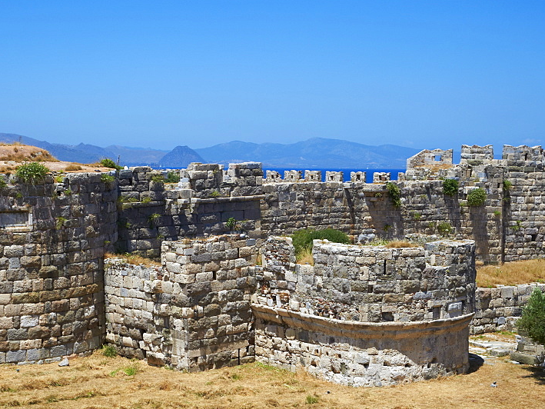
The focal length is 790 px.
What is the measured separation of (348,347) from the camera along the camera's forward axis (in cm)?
1284

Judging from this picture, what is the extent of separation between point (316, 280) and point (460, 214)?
507 inches

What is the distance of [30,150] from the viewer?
628 inches

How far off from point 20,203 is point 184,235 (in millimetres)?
5126

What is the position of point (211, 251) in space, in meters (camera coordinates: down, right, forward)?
(0.80, -1.04, 13.60)

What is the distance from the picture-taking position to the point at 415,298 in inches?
499

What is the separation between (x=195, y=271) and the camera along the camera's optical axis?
13.4 m

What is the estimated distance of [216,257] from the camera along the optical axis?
44.8 feet

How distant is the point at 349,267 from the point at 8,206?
19.6ft

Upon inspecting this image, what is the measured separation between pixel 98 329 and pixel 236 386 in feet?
11.0

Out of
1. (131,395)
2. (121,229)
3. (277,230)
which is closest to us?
(131,395)

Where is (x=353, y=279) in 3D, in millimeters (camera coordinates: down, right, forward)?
(1186, 1274, 12622)

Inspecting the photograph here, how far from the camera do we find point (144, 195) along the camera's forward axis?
17119mm

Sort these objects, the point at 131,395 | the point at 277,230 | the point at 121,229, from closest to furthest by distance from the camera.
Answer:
the point at 131,395 → the point at 121,229 → the point at 277,230

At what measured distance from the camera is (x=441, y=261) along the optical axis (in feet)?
42.8

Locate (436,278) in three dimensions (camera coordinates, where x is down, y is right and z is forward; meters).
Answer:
(1.19, 2.63, 12.86)

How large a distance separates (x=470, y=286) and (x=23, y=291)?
25.0 feet

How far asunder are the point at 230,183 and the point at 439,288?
25.8ft

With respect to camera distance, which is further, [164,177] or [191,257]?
[164,177]

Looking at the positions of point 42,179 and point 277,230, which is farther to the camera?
point 277,230

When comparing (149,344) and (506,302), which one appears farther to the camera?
(506,302)

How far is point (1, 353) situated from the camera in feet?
44.9

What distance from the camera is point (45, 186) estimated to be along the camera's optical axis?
13.9m
